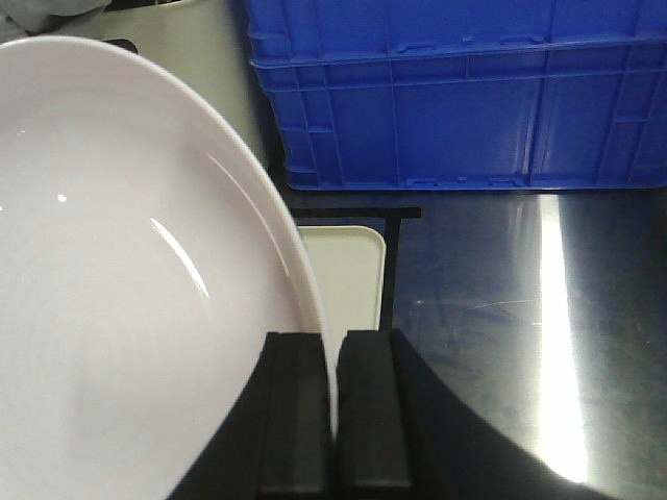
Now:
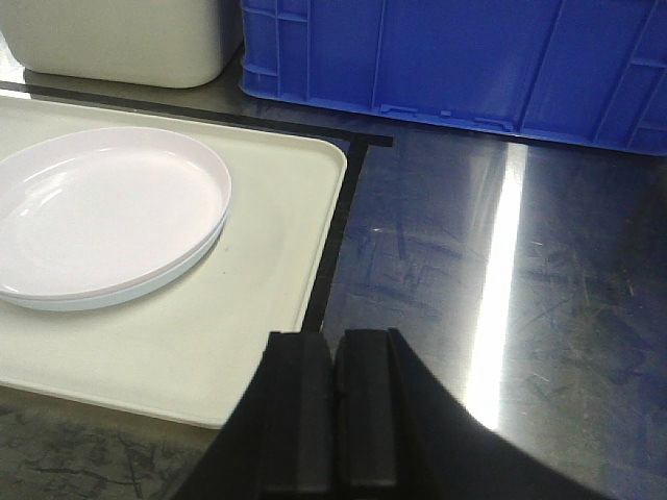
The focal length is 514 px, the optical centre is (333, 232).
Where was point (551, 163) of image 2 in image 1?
[562, 209]
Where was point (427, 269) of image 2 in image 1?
[466, 332]
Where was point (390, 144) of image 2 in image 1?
[419, 214]
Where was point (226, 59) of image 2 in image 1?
[269, 162]
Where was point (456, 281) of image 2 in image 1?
[491, 340]
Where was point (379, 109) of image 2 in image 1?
[405, 184]
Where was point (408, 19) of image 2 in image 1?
[415, 115]
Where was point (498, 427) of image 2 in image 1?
hidden
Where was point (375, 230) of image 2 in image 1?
[418, 302]
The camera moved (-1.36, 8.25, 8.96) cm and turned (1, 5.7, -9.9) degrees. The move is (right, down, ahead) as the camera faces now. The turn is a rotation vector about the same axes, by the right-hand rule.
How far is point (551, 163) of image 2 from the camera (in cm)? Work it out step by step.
In image 1: (562, 209)
Lens distortion: small
Corrected for the turn = (562, 209) rotated by (-1, -5.7, 9.9) degrees = (503, 253)
Shift in y = 253 - 163 = 90 px
Pixels from centre = 253 - 232 = 21 px
Depth = (focal length × move down - pixels from centre × move ahead) / shift = (514 × 8.25 - 21 × 8.96) / 90 = (4240.5 - 188.16) / 90 = 4052.34 / 90 = 45.0 cm
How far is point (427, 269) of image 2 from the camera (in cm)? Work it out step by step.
In image 1: (466, 332)
Lens distortion: small
Corrected for the turn = (466, 332) rotated by (-1, -5.7, 9.9) degrees = (394, 356)
Shift in y = 356 - 269 = 87 px
Pixels from centre = 356 - 232 = 124 px
Depth = (focal length × move down - pixels from centre × move ahead) / shift = (514 × 8.25 - 124 × 8.96) / 87 = (4240.5 - 1111.04) / 87 = 3129.46 / 87 = 36.0 cm
